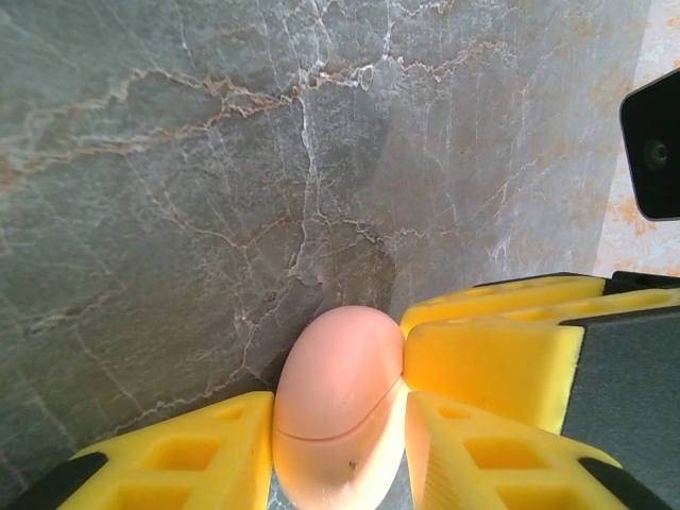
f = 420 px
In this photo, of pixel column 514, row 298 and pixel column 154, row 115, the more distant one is pixel column 514, row 298.
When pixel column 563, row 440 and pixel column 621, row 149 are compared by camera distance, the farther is pixel column 621, row 149.
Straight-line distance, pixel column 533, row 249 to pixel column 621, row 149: 34 centimeters.
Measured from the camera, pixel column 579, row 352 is 8 centimeters away.
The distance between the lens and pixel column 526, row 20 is 18 centimeters.
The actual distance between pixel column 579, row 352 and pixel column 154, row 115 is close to 9 centimeters.
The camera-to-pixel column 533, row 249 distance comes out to 26 centimeters.
